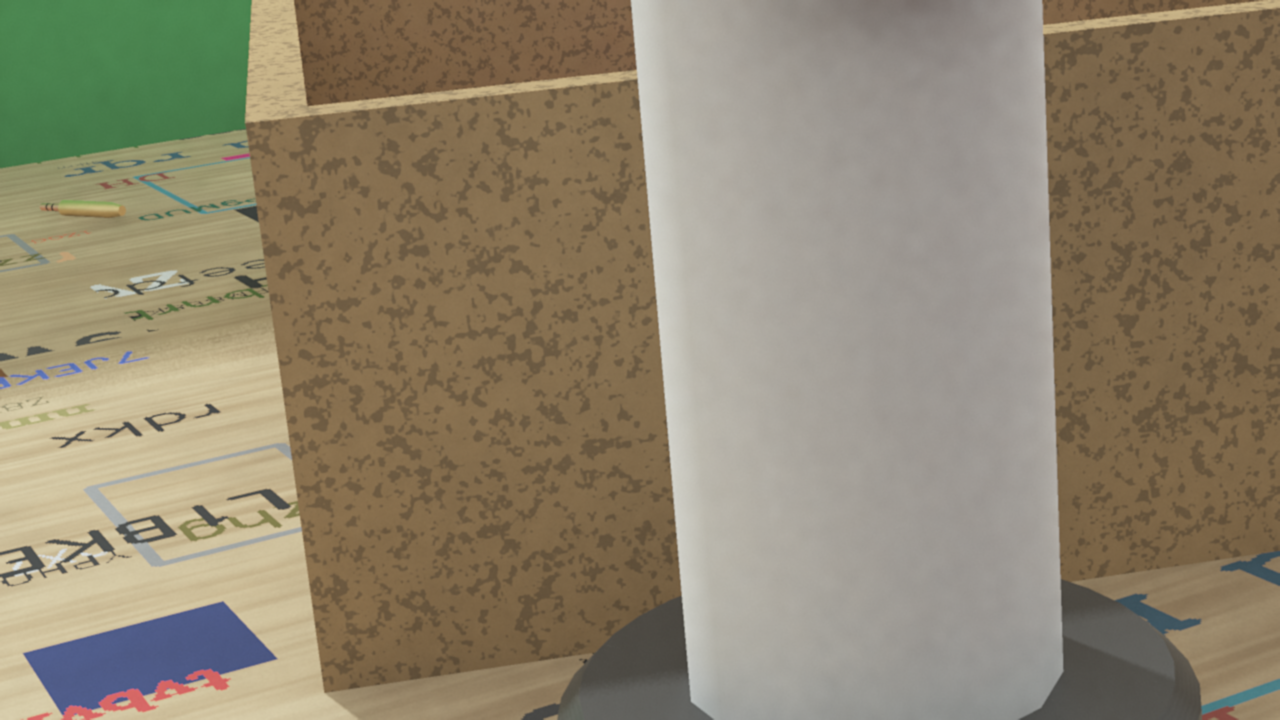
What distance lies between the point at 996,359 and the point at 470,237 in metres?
0.143

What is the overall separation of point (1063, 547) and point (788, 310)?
18.1 cm

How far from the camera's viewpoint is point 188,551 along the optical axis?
1.735ft

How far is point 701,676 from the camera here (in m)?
0.336

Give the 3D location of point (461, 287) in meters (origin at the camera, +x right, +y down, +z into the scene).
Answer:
(-0.036, -0.014, 0.423)

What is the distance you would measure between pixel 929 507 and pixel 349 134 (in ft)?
0.512

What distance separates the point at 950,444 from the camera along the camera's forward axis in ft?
1.009

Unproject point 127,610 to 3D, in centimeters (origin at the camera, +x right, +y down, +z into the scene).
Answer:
(-11.9, 5.8, 49.4)

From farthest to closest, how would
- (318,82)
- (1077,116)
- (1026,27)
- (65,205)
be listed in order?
1. (65,205)
2. (318,82)
3. (1077,116)
4. (1026,27)

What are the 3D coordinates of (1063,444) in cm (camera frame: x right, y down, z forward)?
(9.1, 1.8, 45.5)

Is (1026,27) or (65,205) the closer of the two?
(1026,27)

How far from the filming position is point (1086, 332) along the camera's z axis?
1.472 feet

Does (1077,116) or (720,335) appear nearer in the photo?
(720,335)

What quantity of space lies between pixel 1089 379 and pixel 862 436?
16.0 cm

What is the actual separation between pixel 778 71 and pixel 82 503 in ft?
1.101

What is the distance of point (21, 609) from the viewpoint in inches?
19.72

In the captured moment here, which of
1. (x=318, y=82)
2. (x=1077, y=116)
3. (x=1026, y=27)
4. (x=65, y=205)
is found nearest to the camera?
(x=1026, y=27)

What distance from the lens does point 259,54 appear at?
0.504m

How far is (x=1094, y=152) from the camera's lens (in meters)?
0.438

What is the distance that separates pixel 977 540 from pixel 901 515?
0.043 feet

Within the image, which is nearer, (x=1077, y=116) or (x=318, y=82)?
(x=1077, y=116)

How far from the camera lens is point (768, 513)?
313mm

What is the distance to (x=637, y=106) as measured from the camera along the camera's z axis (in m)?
0.420
